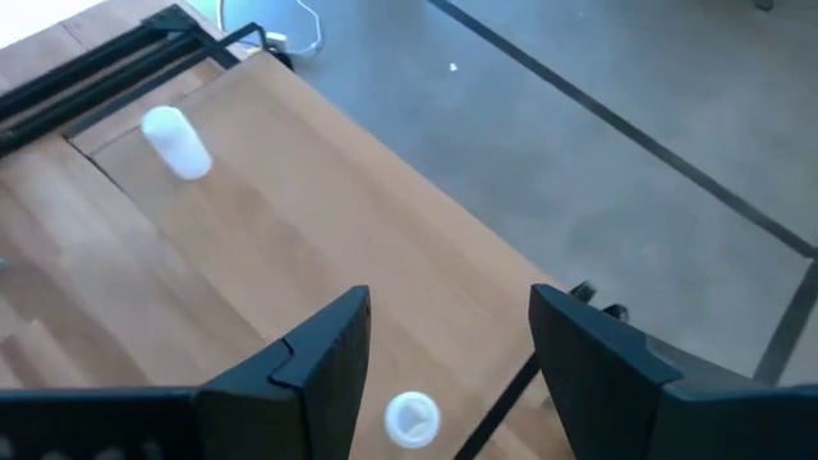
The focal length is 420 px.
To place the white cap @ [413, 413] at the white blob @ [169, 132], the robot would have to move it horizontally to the left in the image.
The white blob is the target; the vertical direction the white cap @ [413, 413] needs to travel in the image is up.
